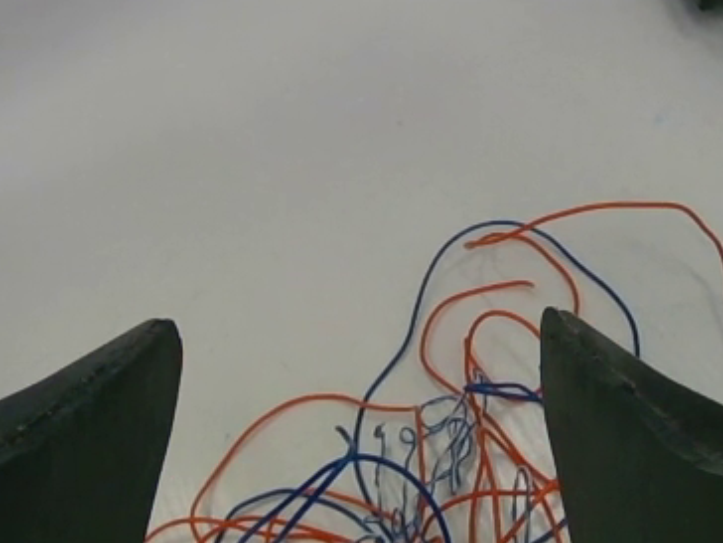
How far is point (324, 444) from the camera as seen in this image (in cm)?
31.1

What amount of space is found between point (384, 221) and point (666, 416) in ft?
0.90

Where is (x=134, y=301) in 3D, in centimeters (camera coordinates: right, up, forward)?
(-10.8, -1.4, 37.9)

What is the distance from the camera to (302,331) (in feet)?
1.12

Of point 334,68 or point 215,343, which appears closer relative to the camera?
point 215,343

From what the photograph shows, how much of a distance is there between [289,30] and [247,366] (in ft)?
0.72

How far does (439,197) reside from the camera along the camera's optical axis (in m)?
0.36

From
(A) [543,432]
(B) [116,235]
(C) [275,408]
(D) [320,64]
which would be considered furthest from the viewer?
(D) [320,64]

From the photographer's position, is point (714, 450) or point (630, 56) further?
point (630, 56)

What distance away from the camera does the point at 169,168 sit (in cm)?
42.4

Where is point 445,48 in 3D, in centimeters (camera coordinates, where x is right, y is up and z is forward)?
(4.6, 12.0, 41.7)

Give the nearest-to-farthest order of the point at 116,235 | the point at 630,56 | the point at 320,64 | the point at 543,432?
the point at 543,432
the point at 630,56
the point at 116,235
the point at 320,64

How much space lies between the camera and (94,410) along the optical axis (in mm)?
108

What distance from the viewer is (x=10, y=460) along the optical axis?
0.09 m

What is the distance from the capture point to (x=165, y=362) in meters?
0.14

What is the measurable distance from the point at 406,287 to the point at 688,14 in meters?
0.20

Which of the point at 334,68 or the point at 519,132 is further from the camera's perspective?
the point at 334,68

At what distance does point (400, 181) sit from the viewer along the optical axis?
1.226ft

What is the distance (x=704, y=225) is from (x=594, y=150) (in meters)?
0.06

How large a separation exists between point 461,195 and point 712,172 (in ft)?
0.36

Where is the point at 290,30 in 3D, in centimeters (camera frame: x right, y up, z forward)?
(-4.2, 14.3, 46.2)

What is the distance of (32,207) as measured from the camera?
0.44m

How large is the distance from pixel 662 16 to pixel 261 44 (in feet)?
0.74
